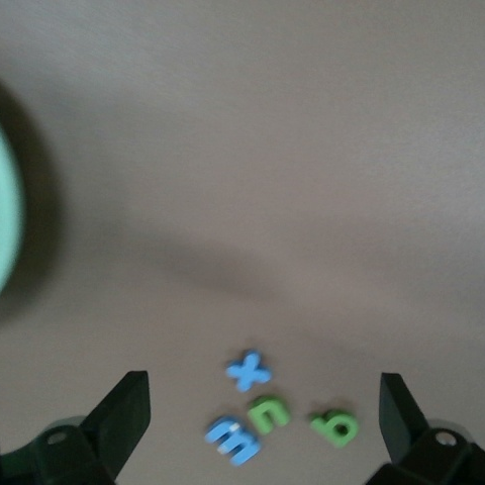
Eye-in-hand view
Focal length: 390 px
> If the blue e-like letter at pixel (232, 439) were picked up and set down at the green tailed letter at pixel (334, 426), which way would it have moved across the image: left or right?
(A) left
(B) right
(B) right
> Would the gripper's fingertips stop short of the green n-shaped letter at pixel (269, 412) on a forward move of 20 centimetres?
(A) No
(B) Yes
(A) No
> Would the fingertips undershoot the green tailed letter at pixel (334, 426) if the gripper advanced 9 centimetres?
(A) No
(B) Yes
(B) Yes
> Is the green n-shaped letter at pixel (269, 412) aligned with the gripper's pointing axis to within 3 centimetres?
(A) Yes
(B) No
(B) No
